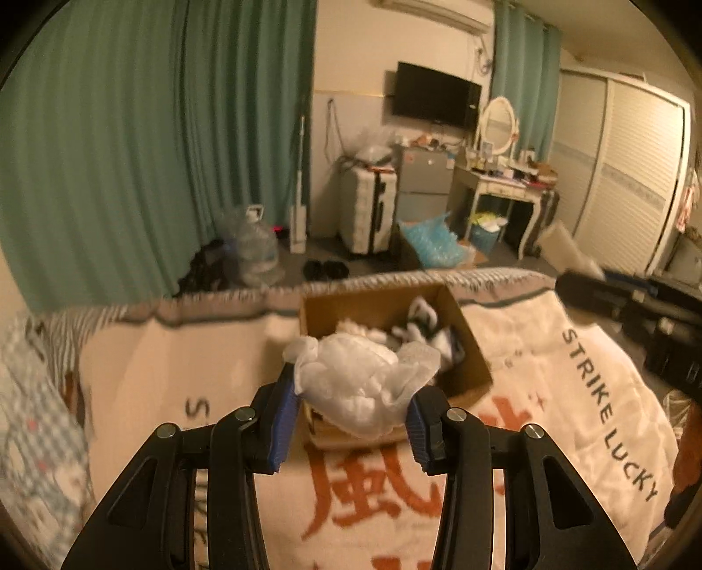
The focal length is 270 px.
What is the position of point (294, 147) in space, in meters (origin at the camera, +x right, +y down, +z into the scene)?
(-0.388, -1.049, 1.699)

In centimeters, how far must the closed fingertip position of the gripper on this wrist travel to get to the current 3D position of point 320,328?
27.6

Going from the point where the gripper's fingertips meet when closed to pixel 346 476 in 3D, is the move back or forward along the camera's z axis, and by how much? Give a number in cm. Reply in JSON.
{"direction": "forward", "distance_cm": 15.6}

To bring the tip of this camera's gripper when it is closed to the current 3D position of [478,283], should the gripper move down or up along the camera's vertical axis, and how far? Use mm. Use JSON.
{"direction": "up", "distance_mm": 59}

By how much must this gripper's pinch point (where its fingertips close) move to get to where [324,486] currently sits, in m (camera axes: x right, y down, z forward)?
(-0.030, 0.204, 0.142)

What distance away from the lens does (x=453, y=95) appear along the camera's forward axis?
1484 millimetres

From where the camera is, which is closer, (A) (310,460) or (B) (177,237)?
(A) (310,460)

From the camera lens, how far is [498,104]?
151.5 centimetres

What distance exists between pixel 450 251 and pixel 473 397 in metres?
1.31

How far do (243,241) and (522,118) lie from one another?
2420 millimetres

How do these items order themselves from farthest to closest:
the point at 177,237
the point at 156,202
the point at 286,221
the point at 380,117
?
the point at 286,221 > the point at 380,117 > the point at 177,237 > the point at 156,202

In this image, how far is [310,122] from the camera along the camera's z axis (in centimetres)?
156.8

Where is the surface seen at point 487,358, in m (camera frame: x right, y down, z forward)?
(0.243, 0.111, 0.422)

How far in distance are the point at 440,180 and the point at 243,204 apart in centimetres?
141.2

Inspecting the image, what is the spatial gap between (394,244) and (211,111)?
63.33 inches

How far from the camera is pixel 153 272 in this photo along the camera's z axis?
113.8 cm

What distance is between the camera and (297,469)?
28.5 centimetres

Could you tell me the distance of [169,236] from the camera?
132.6cm

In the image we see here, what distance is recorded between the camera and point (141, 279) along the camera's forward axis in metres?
1.02

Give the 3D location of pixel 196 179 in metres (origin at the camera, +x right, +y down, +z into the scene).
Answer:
(-1.080, -0.818, 1.575)

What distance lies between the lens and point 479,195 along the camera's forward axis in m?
1.66

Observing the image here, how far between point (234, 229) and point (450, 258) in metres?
1.30

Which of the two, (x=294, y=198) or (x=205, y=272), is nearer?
(x=205, y=272)

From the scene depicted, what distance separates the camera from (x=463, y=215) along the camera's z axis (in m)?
1.89

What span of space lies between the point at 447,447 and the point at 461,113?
2230 millimetres

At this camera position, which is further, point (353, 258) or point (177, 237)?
point (353, 258)

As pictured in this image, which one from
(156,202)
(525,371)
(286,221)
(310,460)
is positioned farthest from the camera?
(286,221)
